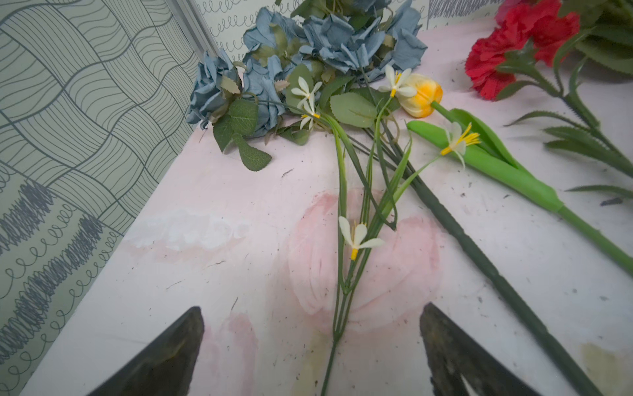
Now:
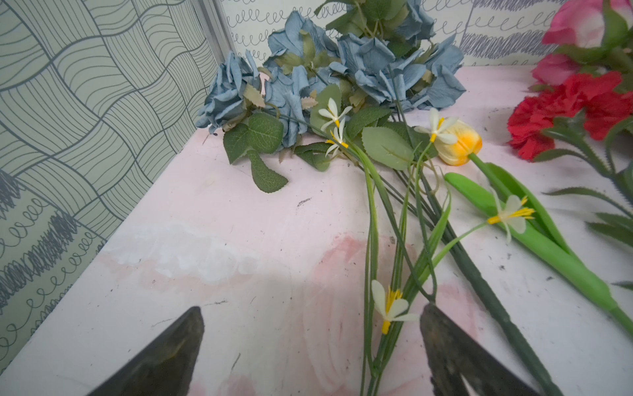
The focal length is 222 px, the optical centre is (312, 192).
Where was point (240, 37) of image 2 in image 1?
[224, 44]
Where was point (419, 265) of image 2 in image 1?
[383, 202]
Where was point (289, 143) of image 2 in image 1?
[271, 125]
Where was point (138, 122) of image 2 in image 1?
[142, 133]
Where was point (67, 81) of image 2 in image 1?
[78, 103]
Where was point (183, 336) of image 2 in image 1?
on the gripper
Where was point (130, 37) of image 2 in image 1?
[126, 60]
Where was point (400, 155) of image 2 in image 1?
[365, 114]
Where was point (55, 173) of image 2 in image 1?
[79, 182]
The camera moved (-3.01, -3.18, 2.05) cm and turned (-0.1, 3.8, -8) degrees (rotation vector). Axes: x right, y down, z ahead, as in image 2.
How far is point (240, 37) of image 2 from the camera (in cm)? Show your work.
In image 1: (224, 44)
Lens distortion: small, but non-square pixels can throw off triangulation
Depth ≈ 39.9 cm
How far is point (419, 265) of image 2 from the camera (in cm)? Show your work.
In image 1: (383, 202)
Lens distortion: small
Corrected for the turn = (383, 202) rotated by (0.1, -3.8, 8) degrees = (365, 210)
Disparity in y = 210 − 265 = -55 px
Pixels from centre = 210 − 192 = 18 px
Depth = (focal length × move down − pixels from centre × move ahead) ÷ disparity = (222 × (-3.18) − 18 × 2.05) ÷ (-55) = (-705.96 − 36.9) ÷ (-55) = -742.86 ÷ (-55) = 13.5 cm
